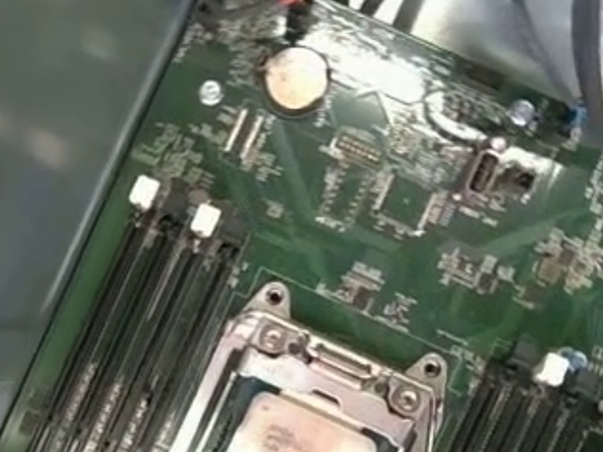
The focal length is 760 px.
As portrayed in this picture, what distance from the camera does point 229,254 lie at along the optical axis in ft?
0.779

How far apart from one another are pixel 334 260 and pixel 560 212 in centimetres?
7.4

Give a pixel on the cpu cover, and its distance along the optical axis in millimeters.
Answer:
[334, 374], 238 millimeters

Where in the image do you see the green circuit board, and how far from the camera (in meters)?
(426, 199), 0.252 meters

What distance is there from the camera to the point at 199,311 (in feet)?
0.786

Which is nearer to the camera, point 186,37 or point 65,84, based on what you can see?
point 65,84

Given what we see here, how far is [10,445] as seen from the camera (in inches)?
9.18

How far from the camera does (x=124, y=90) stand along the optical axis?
22.4 cm

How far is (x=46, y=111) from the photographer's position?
170 millimetres

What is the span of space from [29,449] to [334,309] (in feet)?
0.354

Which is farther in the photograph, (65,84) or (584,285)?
(584,285)

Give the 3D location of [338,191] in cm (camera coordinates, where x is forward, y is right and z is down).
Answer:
(25.0, 1.2, -1.1)

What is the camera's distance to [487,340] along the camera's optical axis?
248 mm

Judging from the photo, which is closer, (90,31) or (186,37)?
(90,31)

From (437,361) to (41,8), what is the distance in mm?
161

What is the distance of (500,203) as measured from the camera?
254 mm

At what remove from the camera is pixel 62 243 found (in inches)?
8.84

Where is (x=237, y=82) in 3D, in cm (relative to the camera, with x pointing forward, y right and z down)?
(25.1, -2.1, -4.6)

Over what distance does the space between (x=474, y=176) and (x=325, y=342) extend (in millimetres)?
69
